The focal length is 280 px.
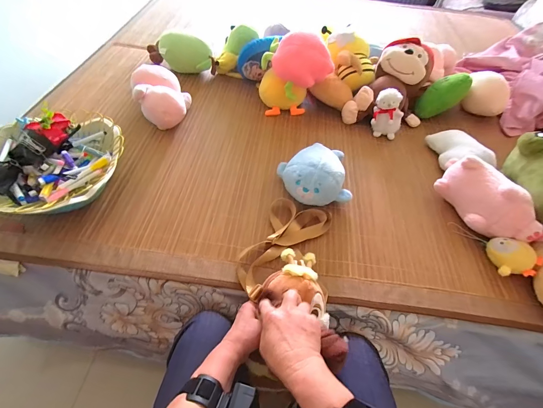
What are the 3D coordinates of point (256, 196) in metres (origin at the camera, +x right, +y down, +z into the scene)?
(-0.037, -0.019, 0.674)

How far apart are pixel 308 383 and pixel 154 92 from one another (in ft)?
2.369

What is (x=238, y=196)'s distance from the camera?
669mm

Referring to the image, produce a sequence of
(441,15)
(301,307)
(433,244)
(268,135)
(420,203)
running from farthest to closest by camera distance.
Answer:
(441,15) → (268,135) → (420,203) → (433,244) → (301,307)

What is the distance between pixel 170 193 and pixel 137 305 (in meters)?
0.253

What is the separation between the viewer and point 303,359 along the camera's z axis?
360 millimetres

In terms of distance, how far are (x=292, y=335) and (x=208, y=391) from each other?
0.419 ft

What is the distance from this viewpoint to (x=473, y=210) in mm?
636

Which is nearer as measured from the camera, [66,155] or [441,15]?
[66,155]

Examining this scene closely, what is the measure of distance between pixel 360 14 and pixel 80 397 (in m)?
2.006

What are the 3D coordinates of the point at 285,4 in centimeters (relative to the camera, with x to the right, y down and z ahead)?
(7.4, -102.4, 143.6)

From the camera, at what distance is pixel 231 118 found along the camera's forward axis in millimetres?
867

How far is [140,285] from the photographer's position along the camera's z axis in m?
0.557

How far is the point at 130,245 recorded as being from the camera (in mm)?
572

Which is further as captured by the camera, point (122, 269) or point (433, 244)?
point (433, 244)

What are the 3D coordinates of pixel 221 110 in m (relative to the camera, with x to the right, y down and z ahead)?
(-0.161, -0.296, 0.888)

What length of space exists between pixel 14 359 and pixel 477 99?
1901mm

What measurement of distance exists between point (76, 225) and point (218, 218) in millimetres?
297

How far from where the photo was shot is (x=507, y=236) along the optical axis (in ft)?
1.977

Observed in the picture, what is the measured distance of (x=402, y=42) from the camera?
90.4cm

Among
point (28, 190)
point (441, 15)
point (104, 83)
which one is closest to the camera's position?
point (28, 190)

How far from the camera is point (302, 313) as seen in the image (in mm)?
416

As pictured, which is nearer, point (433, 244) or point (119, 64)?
point (433, 244)
